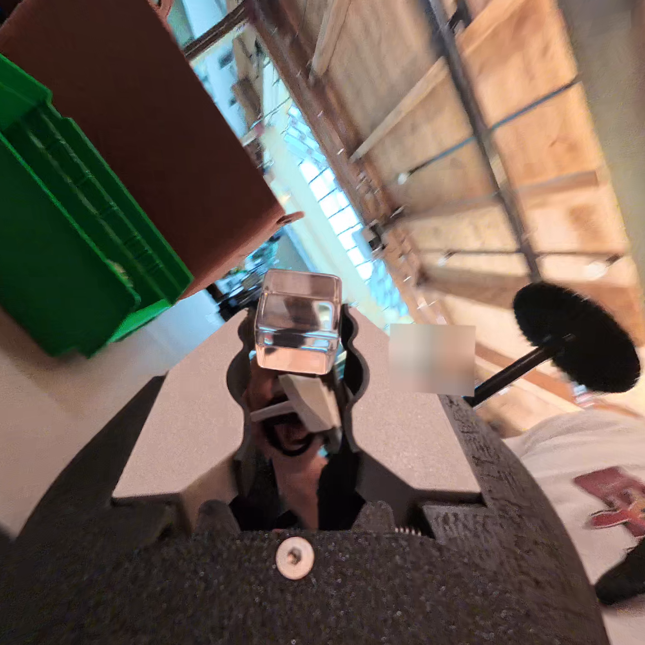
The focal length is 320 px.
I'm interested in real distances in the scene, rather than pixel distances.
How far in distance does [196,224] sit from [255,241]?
11.5 cm

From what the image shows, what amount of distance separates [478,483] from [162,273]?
18.58 inches

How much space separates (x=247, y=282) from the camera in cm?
406.4

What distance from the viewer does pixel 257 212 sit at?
1.653 ft

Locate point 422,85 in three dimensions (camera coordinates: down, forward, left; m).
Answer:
(-2.072, 2.961, -0.846)

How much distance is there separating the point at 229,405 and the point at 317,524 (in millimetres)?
270

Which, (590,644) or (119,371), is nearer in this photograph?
(590,644)

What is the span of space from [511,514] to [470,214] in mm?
3826

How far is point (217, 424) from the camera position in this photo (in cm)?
7.4

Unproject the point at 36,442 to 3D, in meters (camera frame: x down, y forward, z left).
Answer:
(0.087, 0.209, 0.208)

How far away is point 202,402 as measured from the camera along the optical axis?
3.16 inches

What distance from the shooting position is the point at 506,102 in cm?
267.9

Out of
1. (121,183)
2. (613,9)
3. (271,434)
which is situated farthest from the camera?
(613,9)

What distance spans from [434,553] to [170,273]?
48.0 centimetres

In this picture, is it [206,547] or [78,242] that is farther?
[78,242]

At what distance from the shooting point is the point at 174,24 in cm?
482.8

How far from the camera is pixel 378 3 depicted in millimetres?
3243

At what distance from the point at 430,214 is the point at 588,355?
3735 mm

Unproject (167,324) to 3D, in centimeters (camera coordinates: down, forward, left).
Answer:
(0.5, 53.6, 27.7)

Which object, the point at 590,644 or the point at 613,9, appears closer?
the point at 590,644

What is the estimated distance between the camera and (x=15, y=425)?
203mm

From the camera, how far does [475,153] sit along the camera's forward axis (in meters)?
3.29

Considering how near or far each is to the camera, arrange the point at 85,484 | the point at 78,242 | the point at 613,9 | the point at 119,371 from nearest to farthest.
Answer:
the point at 85,484 < the point at 78,242 < the point at 119,371 < the point at 613,9
